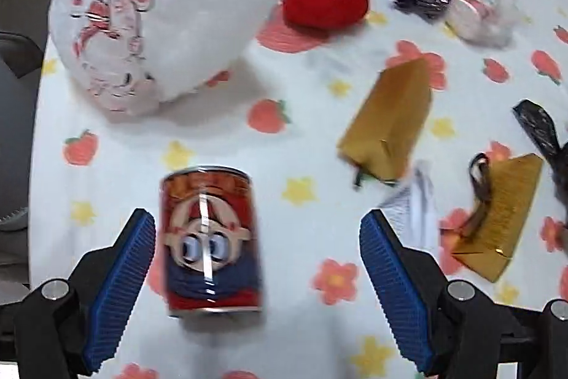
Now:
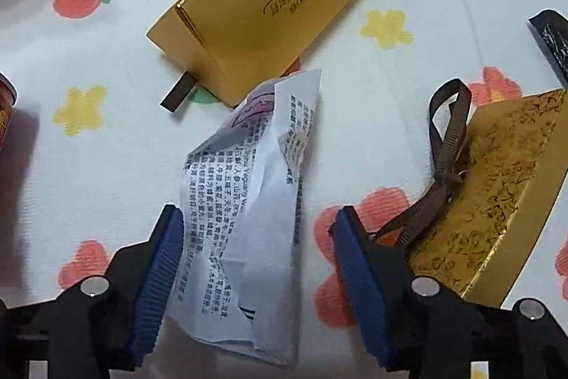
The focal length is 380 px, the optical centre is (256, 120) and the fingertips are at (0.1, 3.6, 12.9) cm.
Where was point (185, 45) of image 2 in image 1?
[361, 151]
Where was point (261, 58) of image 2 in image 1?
[400, 156]
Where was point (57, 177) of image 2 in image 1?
[295, 229]
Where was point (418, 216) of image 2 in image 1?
[473, 220]
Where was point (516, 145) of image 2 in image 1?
[512, 182]
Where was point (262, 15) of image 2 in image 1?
[402, 136]
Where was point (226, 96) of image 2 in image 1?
[384, 176]
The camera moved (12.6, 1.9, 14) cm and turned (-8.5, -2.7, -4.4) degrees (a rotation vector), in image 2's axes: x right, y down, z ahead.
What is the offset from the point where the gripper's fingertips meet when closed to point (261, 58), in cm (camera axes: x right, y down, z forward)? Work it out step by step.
In image 1: (400, 156)
Lens distortion: too large to triangulate
Estimated depth: about 14.3 cm
Right of the camera = (x - centre x) * depth / focal length = (261 - 256) * 14.3 / 380 = 0.2 cm
Down from the camera = (y - centre y) * depth / focal length = (58 - 120) * 14.3 / 380 = -2.3 cm
From the fingertips = (right, down, depth) - fingertips = (0.2, -2.3, 14.3) - (0.1, 3.6, 12.9) = (0.1, -5.9, 1.4) cm
Between the fingers? no
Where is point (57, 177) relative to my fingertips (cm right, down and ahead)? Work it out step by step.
In image 1: (295, 229)
Lens distortion: too large to triangulate
Estimated depth: about 14.9 cm
Right of the camera: about -8.7 cm
Down from the camera: about 2.5 cm
From the fingertips = (right, down, depth) - fingertips = (-8.7, 2.5, 14.9) - (0.1, 3.6, 12.9) = (-8.8, -1.1, 2.0) cm
Between the fingers? no
